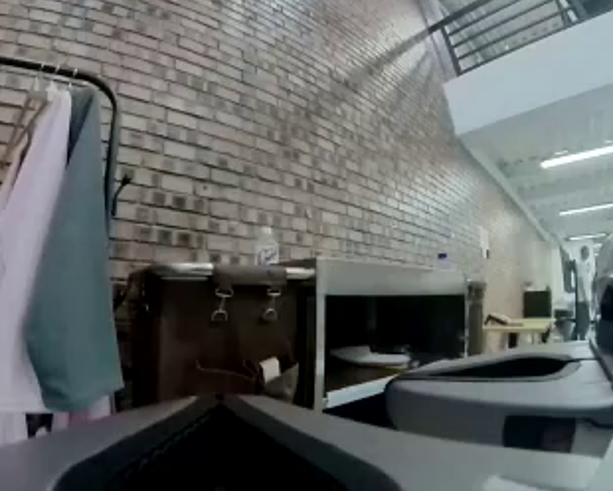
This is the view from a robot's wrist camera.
The spot at pixel (24,70) is how far from the camera?
(1) 22 in
(2) 6 in
(3) 12 in

1

Estimate how far from the lens the spot at pixel (398,191) is.
(1) 122 in
(2) 75 in
(3) 200 in

2

Between the spot at pixel (99,402) and the spot at pixel (398,191), how far is it?
(1) 74 in
(2) 23 in
(3) 41 in

1

Ranking the spot at pixel (352,394) and the spot at pixel (339,129) by distance from the camera, which comes out farther?
(1) the spot at pixel (339,129)
(2) the spot at pixel (352,394)

1

How far apart are the spot at pixel (408,60) and the spot at pixel (252,129) in real space, point to point?
(1) 47 in
(2) 83 in

2

What's the front-to-back distance from the spot at pixel (252,129) to the spot at pixel (408,60), relative to the camera?
(1) 30 in
(2) 53 in
(3) 9 in
(4) 17 in

2

What depth would a depth sensor at the camera report for the spot at pixel (99,402)?
(1) 15 in
(2) 32 in

1

